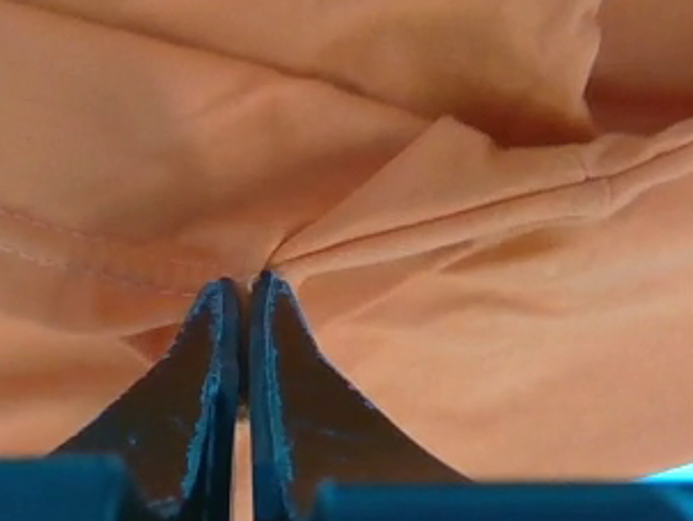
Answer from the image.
Operator: Is the spot at pixel x=317, y=134 less than 300 mm out from the lens?
Robot: yes
Operator: Is the spot at pixel x=556, y=81 less than 290 mm out from the lens?
Robot: yes
Operator: Is the spot at pixel x=159, y=416 less than 220 mm out from the lens?
Robot: yes
Operator: Is the spot at pixel x=377, y=384 less than 100 mm out from the lens?
Robot: no
